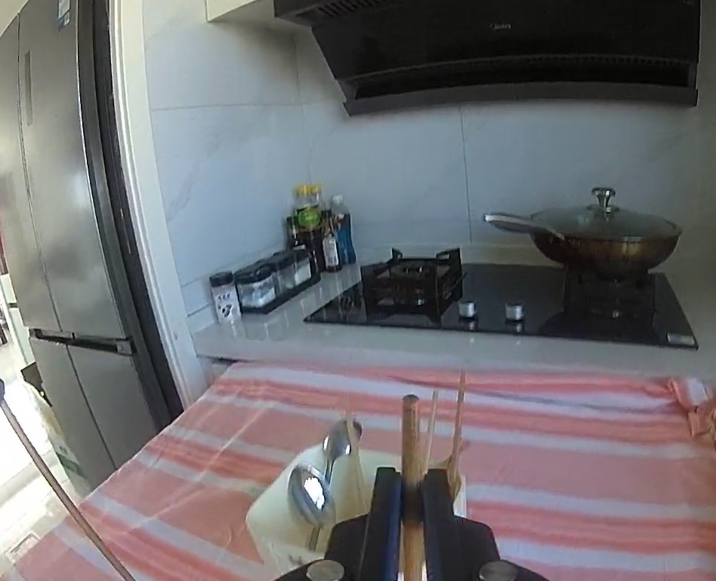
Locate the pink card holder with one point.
There isn't a pink card holder in this view.
Find the cream utensil holder and give the pixel.
(285, 519)
